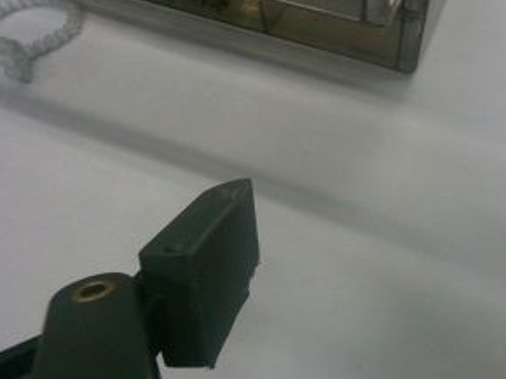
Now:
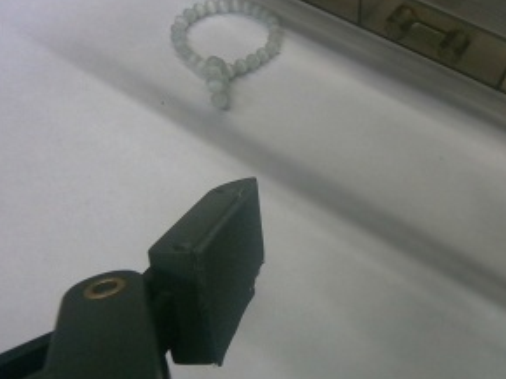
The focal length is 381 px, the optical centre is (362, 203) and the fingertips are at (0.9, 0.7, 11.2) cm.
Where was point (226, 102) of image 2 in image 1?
[22, 74]
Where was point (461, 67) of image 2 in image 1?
[229, 18]
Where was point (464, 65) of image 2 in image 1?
[230, 16]
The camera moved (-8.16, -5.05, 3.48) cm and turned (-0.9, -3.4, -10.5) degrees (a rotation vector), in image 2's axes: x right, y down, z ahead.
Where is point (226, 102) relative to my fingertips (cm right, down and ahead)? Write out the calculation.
Match in image 1: (22, 74)
Lens distortion: small
With the camera's turn undone = (22, 74) rotated by (0.9, 3.4, 10.5) degrees = (86, 18)
Disparity in x = 86 - 226 = -140 px
Pixels from centre = 86 - 362 = -276 px
Depth = (focal length × move right - pixels from centre × move ahead) / disparity = (381 × (-8.16) - (-276) × 3.48) / (-140) = (-3108.96 - (-960.48)) / (-140) = -2148.48 / (-140) = 15.3 cm
Right of the camera = (x - centre x) × depth / focal length = (226 - 362) × 15.3 / 381 = -5.5 cm
Down from the camera = (y - centre y) × depth / focal length = (102 - 203) × 15.3 / 381 = -4.1 cm
From the fingertips = (right, down, depth) - fingertips = (-5.5, -4.1, 15.3) - (0.9, 0.7, 11.2) = (-6.4, -4.8, 4.1) cm
Between the fingers? no
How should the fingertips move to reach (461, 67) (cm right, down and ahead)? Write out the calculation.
Match in image 1: (229, 18)
Lens distortion: small
With the camera's turn undone = (229, 18) rotated by (0.9, 3.4, 10.5) degrees = (289, -5)
Disparity in x = 289 - 461 = -172 px
Pixels from centre = 289 - 362 = -73 px
Depth = (focal length × move right - pixels from centre × move ahead) / disparity = (381 × (-8.16) - (-73) × 3.48) / (-172) = (-3108.96 - (-254.04)) / (-172) = -2854.92 / (-172) = 16.6 cm
Right of the camera = (x - centre x) × depth / focal length = (461 - 362) × 16.6 / 381 = 4.3 cm
Down from the camera = (y - centre y) × depth / focal length = (67 - 203) × 16.6 / 381 = -5.9 cm
From the fingertips = (right, down, depth) - fingertips = (4.3, -5.9, 16.6) - (0.9, 0.7, 11.2) = (3.4, -6.6, 5.4) cm
Between the fingers? no
